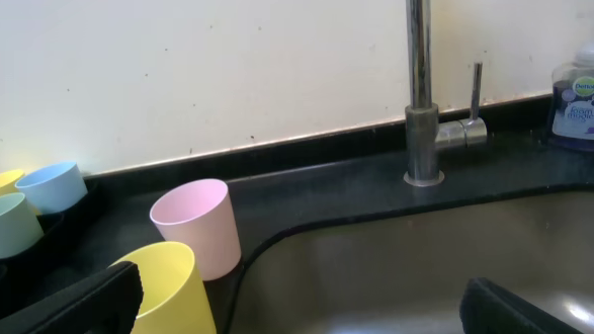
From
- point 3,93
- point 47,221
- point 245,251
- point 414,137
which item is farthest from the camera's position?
point 3,93

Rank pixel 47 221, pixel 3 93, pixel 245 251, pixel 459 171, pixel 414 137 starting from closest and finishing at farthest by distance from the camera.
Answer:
pixel 245 251
pixel 414 137
pixel 459 171
pixel 47 221
pixel 3 93

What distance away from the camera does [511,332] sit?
0.251 feet

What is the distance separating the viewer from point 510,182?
0.375 m

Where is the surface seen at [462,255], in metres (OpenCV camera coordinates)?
(0.197, 0.105, 0.389)

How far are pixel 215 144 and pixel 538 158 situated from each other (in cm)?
44.5

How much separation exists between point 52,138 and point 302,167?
0.401 metres

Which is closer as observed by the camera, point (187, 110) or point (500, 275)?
point (500, 275)

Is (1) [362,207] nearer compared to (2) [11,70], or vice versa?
(1) [362,207]

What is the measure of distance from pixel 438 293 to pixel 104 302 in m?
0.416

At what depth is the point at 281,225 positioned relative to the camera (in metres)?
0.390

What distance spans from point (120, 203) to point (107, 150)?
0.089m

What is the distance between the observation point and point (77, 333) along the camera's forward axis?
0.070 metres

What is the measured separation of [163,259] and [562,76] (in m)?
0.489

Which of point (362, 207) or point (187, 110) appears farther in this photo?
point (187, 110)

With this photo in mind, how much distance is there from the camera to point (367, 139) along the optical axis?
0.491 metres

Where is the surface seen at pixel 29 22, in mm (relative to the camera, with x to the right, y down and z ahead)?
(-365, -197, 457)

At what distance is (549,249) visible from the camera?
38.2cm

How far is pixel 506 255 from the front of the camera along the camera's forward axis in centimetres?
38.7

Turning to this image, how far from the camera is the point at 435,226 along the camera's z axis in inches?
14.78

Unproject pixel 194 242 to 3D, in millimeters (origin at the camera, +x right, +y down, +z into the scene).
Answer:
(-93, 69, 303)

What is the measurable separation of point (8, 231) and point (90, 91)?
0.716 feet

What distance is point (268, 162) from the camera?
51.4 centimetres
